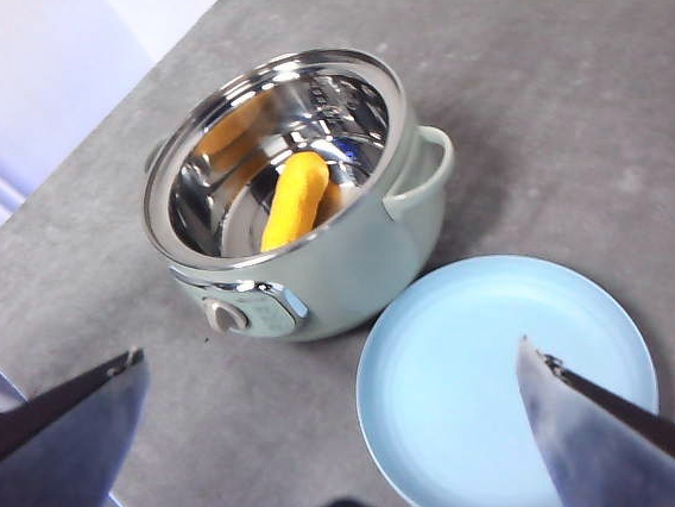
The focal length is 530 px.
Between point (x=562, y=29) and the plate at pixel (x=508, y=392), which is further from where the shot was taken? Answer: Point (x=562, y=29) lies farther out.
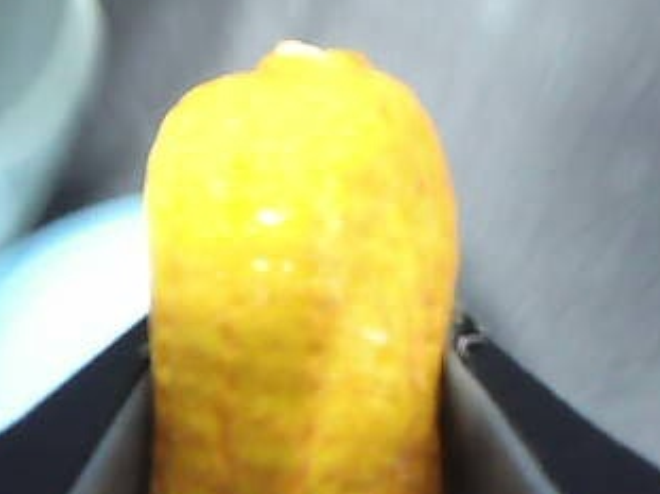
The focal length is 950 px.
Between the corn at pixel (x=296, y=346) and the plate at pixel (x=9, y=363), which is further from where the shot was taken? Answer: The plate lies farther out.
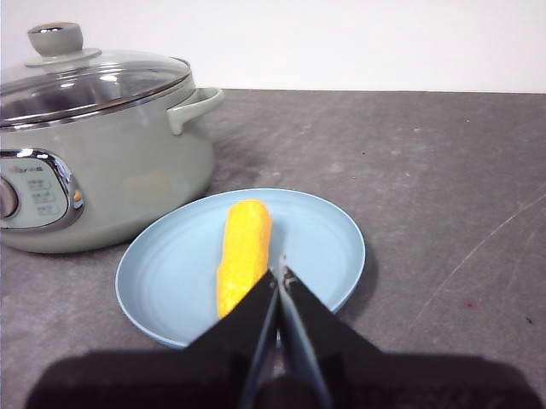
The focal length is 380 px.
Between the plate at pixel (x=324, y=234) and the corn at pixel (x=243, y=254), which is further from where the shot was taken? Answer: The plate lies farther out.
